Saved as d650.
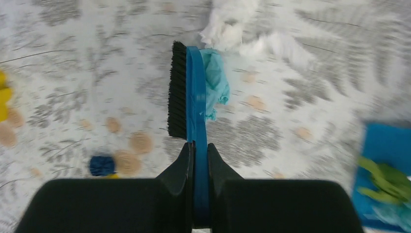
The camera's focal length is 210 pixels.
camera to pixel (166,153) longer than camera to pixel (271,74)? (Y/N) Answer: Y
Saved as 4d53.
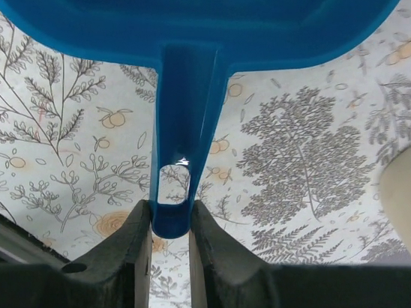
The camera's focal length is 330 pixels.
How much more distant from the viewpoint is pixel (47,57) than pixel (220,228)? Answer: Along the optical axis, pixel (47,57) lies beyond pixel (220,228) by 0.046 m.
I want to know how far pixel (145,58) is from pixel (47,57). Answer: The straight-line distance between pixel (145,58) and pixel (47,57) is 0.085 m.
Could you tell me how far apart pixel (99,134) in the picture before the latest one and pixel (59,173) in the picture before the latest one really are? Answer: The segment joining pixel (99,134) in the picture before the latest one and pixel (59,173) in the picture before the latest one has a length of 0.108 m.
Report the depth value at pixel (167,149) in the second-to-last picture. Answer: The scene depth at pixel (167,149) in the second-to-last picture is 0.251 m.
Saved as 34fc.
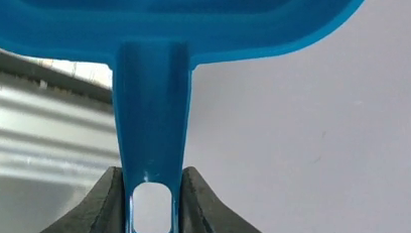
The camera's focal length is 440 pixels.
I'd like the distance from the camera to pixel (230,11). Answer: The z-distance from the camera to pixel (230,11) is 0.125 m.
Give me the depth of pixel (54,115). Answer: Pixel (54,115) sits 0.385 m from the camera.
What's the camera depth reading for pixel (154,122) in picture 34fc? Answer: Pixel (154,122) in picture 34fc is at a depth of 0.116 m.
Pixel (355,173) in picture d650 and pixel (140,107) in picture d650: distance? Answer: The distance from pixel (355,173) in picture d650 to pixel (140,107) in picture d650 is 0.242 m.
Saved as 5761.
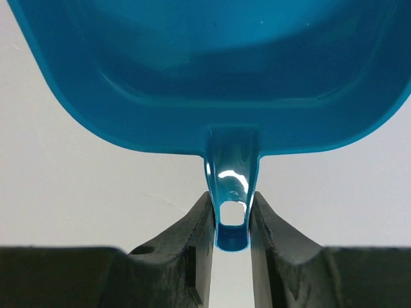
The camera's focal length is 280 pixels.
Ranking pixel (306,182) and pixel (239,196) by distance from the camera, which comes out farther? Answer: Of pixel (306,182) and pixel (239,196), the more distant from the viewpoint is pixel (306,182).
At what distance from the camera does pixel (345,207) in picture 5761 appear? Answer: The z-distance from the camera to pixel (345,207) in picture 5761 is 0.235 m.
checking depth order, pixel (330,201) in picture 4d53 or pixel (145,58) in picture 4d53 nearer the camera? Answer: Depth-wise, of pixel (330,201) in picture 4d53 and pixel (145,58) in picture 4d53, the nearer is pixel (145,58) in picture 4d53.
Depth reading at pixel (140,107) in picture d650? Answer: Measured from the camera, pixel (140,107) in picture d650 is 0.233 m away.
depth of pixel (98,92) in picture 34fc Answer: Seen from the camera, pixel (98,92) in picture 34fc lies at a depth of 0.405 m.
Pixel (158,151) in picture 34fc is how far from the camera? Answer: In camera coordinates, pixel (158,151) in picture 34fc has a depth of 0.120 m.
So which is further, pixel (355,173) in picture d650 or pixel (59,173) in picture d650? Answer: Depth comparison of pixel (355,173) in picture d650 and pixel (59,173) in picture d650: the farther is pixel (59,173) in picture d650.
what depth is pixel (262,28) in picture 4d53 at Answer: The estimated depth of pixel (262,28) in picture 4d53 from the camera is 0.103 m.
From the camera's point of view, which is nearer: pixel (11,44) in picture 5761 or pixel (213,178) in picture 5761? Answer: Comparing pixel (11,44) in picture 5761 and pixel (213,178) in picture 5761, the smaller distance from the camera belongs to pixel (213,178) in picture 5761.
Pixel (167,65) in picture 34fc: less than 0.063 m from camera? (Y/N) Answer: N
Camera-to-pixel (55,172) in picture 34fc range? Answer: The camera is separated from pixel (55,172) in picture 34fc by 0.425 m.
